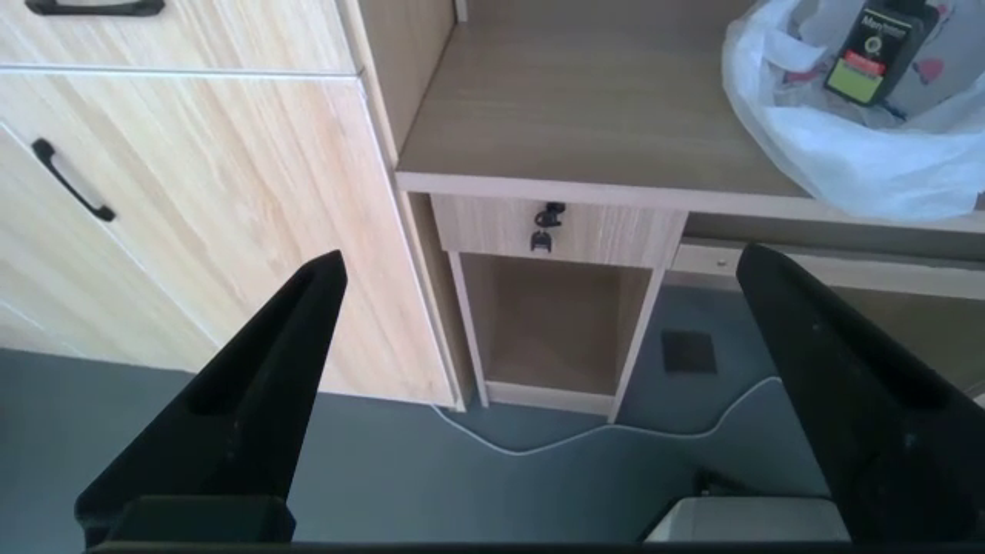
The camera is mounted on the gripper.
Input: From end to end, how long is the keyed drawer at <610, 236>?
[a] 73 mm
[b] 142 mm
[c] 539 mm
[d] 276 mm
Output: d
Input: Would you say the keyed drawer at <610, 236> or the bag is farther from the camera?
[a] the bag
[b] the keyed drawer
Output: b
